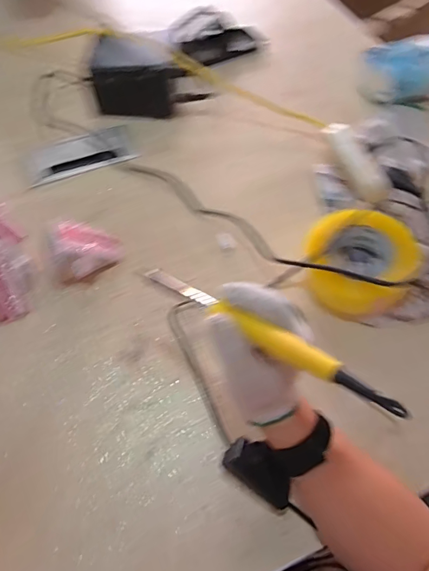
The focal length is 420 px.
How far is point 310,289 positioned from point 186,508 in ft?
0.928

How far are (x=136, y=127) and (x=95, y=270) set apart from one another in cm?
27.0

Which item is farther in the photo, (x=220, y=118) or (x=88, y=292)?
(x=220, y=118)

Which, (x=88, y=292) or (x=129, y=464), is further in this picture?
(x=88, y=292)

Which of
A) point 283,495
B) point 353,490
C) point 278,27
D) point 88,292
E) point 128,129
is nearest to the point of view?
point 353,490

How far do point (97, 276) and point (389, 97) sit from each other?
22.38 inches

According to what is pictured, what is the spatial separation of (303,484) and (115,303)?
0.296 metres

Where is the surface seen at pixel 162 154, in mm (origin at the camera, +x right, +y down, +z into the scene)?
(-81, -204, 646)

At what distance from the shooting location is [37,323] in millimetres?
504

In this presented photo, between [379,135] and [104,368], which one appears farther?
[379,135]

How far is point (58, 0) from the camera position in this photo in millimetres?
830

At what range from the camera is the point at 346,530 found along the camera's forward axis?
36.3cm

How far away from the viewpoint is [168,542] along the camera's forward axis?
394 millimetres

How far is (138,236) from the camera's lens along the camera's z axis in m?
0.626

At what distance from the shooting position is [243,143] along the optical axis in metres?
0.660

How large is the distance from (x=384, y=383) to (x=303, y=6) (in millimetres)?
738

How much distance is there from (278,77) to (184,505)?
0.751m

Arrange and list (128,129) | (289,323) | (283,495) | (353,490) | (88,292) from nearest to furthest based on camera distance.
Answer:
(289,323)
(353,490)
(283,495)
(88,292)
(128,129)

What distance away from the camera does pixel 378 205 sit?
56.2cm

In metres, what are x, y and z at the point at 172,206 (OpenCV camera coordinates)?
(-0.064, -0.121, 0.639)

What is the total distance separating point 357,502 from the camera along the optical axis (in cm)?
35.9

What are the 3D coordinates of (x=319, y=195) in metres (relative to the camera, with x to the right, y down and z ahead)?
(0.155, -0.134, 0.617)

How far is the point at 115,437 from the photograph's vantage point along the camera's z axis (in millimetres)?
440
